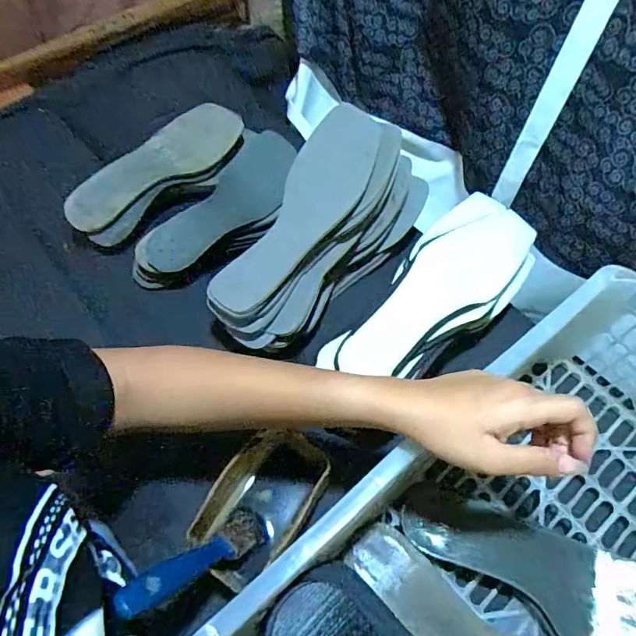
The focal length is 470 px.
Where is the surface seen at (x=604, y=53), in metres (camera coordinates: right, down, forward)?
(0.292, -0.269, 0.476)

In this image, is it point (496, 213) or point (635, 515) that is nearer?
point (635, 515)

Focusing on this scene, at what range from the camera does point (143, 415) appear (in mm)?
321

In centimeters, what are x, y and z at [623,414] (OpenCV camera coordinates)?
(30.6, 9.6, 46.9)

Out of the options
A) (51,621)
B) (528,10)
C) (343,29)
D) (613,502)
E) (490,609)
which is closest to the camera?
(51,621)

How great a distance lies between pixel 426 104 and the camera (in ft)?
2.397

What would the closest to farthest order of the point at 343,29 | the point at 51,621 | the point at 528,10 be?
the point at 51,621, the point at 528,10, the point at 343,29

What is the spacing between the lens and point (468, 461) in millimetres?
286

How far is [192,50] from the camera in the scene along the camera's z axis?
0.766 m

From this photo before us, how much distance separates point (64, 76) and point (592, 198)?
0.768 metres

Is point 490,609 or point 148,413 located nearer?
point 148,413

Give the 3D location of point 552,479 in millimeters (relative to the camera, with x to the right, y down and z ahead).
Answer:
(223, 153, 444)

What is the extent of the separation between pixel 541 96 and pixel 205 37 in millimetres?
543

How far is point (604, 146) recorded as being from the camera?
1.676ft

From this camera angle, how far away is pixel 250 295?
0.439 metres

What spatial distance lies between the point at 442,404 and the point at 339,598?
0.454 feet

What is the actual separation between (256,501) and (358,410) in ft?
0.589

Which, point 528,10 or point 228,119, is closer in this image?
point 528,10

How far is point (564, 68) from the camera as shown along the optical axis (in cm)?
51.5

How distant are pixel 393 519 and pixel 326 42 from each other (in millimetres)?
660

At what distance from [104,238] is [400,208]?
34.1cm

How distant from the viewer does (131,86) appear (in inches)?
29.27

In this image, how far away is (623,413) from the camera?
1.540 feet
